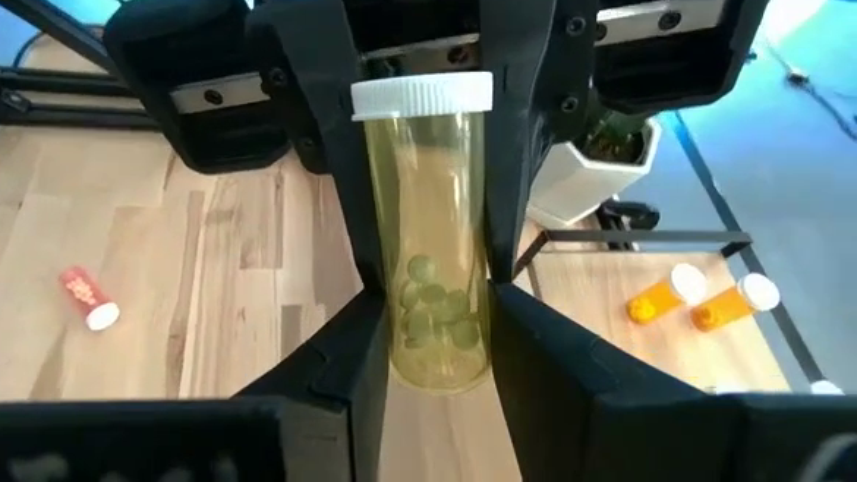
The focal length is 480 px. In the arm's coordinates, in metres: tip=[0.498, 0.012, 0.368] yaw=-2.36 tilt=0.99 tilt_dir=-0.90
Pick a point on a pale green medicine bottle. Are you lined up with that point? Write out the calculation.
Pale green medicine bottle: pixel (419, 110)
Going straight down, the gripper lands at: (443, 299)
Gap right in the image: about -0.014 m
Gap up in the image: about 0.020 m
Image right, in the arm's axes = (cos(yaw), sin(yaw)) = (cos(-2.36), sin(-2.36)) = (-0.710, -0.704)
Image up, in the arm's axes = (-sin(yaw), cos(yaw)) = (0.704, -0.710)
Move = gap right * image right + gap up * image up = -0.014 * (-0.710, -0.704) + 0.020 * (0.704, -0.710) = (0.024, -0.004) m
Goal = tip + move = (0.498, 0.012) + (0.024, -0.004) = (0.522, 0.008) m
Length of the move = sqrt(0.024^2 + (-0.004)^2) = 0.024 m
Lined up (within 0.02 m)? 0.024 >= 0.02, so no
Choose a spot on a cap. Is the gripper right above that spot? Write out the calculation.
Cap: pixel (689, 279)
Going straight down, the gripper lands at: (443, 299)
Gap right in the image: about 0.230 m
Gap up in the image: about 0.114 m
Image right, in the arm's axes = (cos(yaw), sin(yaw)) = (cos(-2.36), sin(-2.36)) = (-0.710, -0.704)
Image up, in the arm's axes = (-sin(yaw), cos(yaw)) = (0.704, -0.710)
Move = gap right * image right + gap up * image up = 0.230 * (-0.710, -0.704) + 0.114 * (0.704, -0.710) = (-0.083, -0.243) m
Goal = tip + move = (0.498, 0.012) + (-0.083, -0.243) = (0.415, -0.231) m
Length of the move = sqrt((-0.083)^2 + (-0.243)^2) = 0.257 m
Lined up (within 0.02 m)? 0.257 >= 0.02, so no
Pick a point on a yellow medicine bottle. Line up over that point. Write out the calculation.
Yellow medicine bottle: pixel (750, 298)
Going straight down, the gripper lands at: (443, 299)
Gap right in the image: about 0.282 m
Gap up in the image: about 0.106 m
Image right, in the arm's axes = (cos(yaw), sin(yaw)) = (cos(-2.36), sin(-2.36)) = (-0.710, -0.704)
Image up, in the arm's axes = (-sin(yaw), cos(yaw)) = (0.704, -0.710)
Move = gap right * image right + gap up * image up = 0.282 * (-0.710, -0.704) + 0.106 * (0.704, -0.710) = (-0.126, -0.274) m
Goal = tip + move = (0.498, 0.012) + (-0.126, -0.274) = (0.372, -0.262) m
Length of the move = sqrt((-0.126)^2 + (-0.274)^2) = 0.302 m
Lined up already (within 0.02 m)? 0.302 >= 0.02, so no
